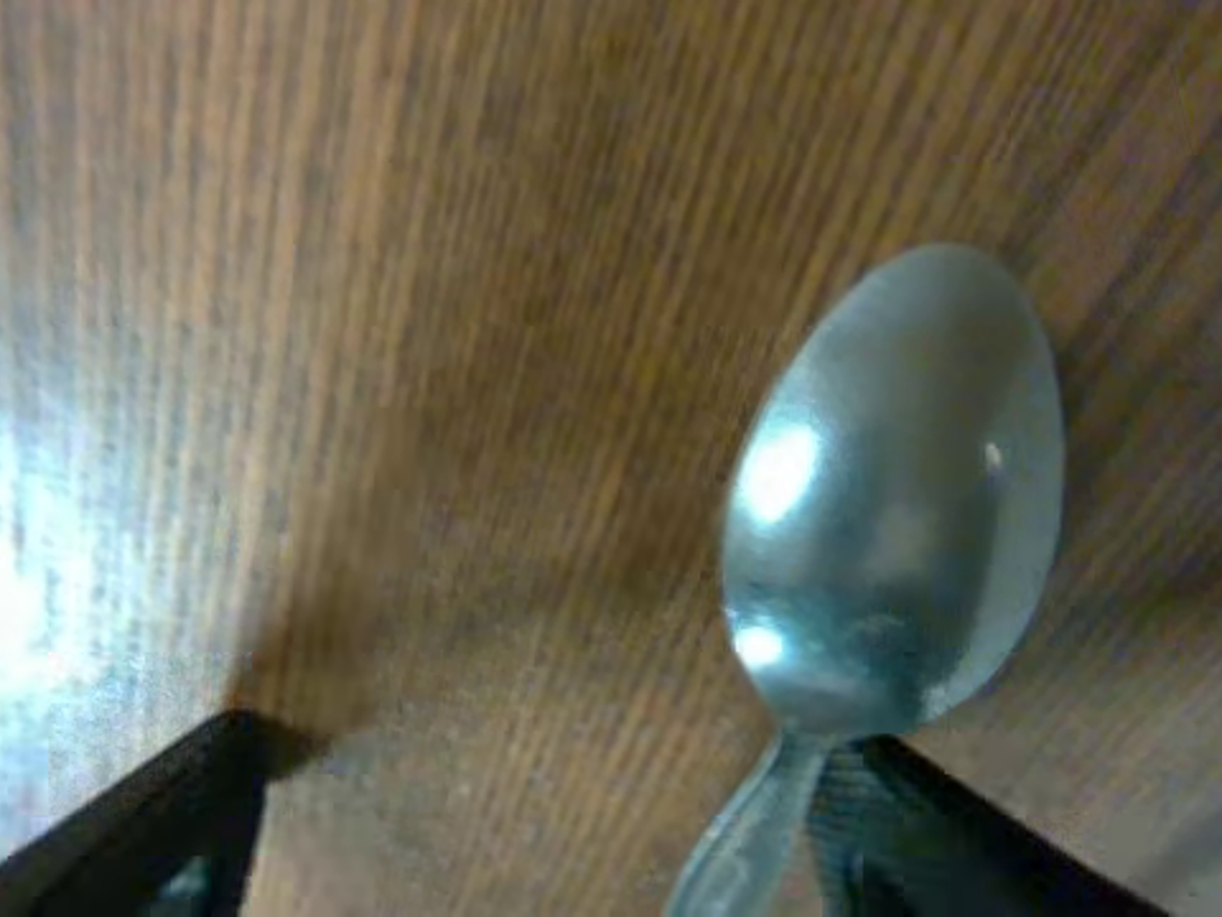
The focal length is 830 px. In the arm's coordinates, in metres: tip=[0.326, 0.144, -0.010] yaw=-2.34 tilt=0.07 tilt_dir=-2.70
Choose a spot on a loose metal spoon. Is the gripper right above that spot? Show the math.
Loose metal spoon: at (899, 561)
Where the gripper would land: (529, 732)
Offset right in the image ≈ 0.034 m
Offset up in the image ≈ 0.031 m
Image right, in the arm's axes = (cos(yaw), sin(yaw)) = (cos(-2.34), sin(-2.34)) = (-0.696, -0.718)
Image up, in the arm's axes = (-sin(yaw), cos(yaw)) = (0.718, -0.696)
Move = offset right × image right + offset up × image up = 0.034 × (-0.696, -0.718) + 0.031 × (0.718, -0.696) = (-0.001, -0.046) m
Goal = tip + move = (0.326, 0.144) + (-0.001, -0.046) = (0.325, 0.098) m
Distance to move = √((-0.001)² + (-0.046)²) = 0.046 m
Lined up (within 0.02 m)? 0.046 ≥ 0.02, so no
